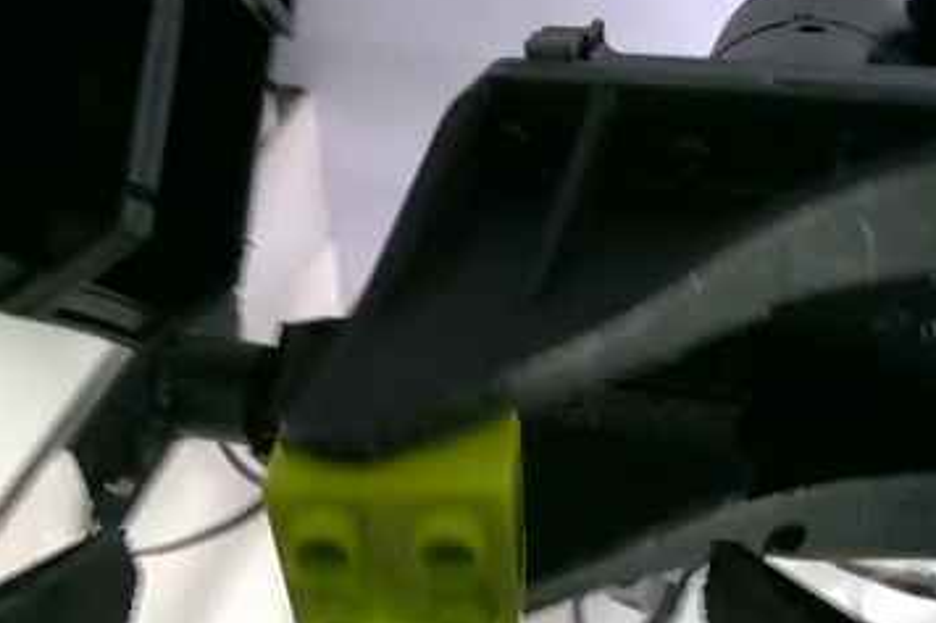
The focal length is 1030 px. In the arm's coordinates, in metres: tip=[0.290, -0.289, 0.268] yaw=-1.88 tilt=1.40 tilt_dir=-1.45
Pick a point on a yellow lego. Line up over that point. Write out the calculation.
Yellow lego: pixel (400, 550)
Going straight down, the gripper lands at: (413, 549)
Offset right in the picture: about -0.020 m
Offset up in the picture: about 0.013 m
Picture right, in the arm's axes = (cos(yaw), sin(yaw)) = (cos(-1.88), sin(-1.88)) = (-0.304, -0.953)
Picture up, in the arm's axes = (-sin(yaw), cos(yaw)) = (0.953, -0.304)
Move = offset right * picture right + offset up * picture up = -0.020 * (-0.304, -0.953) + 0.013 * (0.953, -0.304) = (0.018, 0.015) m
New position = tip + move = (0.290, -0.289) + (0.018, 0.015) = (0.308, -0.274) m
Length of the move = sqrt(0.018^2 + 0.015^2) = 0.023 m
Already lined up (within 0.02 m)? 0.023 >= 0.02, so no
